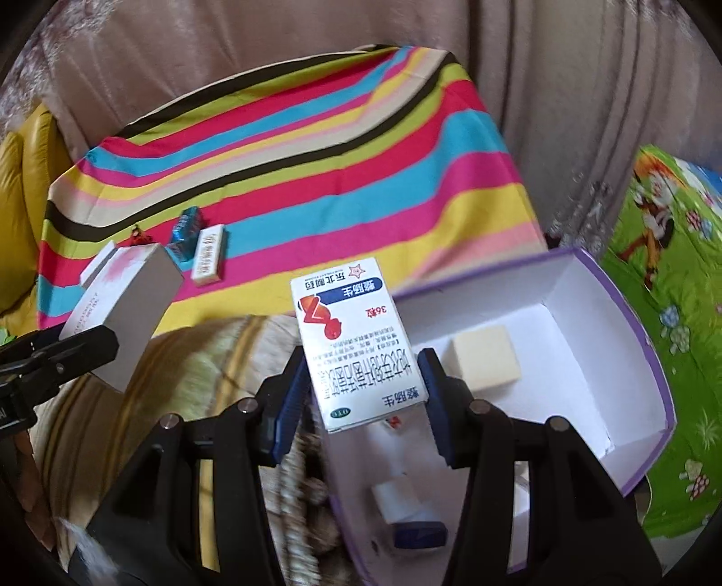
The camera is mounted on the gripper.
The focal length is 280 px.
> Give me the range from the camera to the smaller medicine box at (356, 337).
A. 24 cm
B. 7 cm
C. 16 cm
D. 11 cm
D.
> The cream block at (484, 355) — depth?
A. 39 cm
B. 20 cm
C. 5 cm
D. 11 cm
B.
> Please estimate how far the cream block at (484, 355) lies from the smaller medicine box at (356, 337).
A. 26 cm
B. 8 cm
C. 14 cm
C.
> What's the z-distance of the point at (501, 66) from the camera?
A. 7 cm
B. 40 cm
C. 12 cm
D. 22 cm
B.
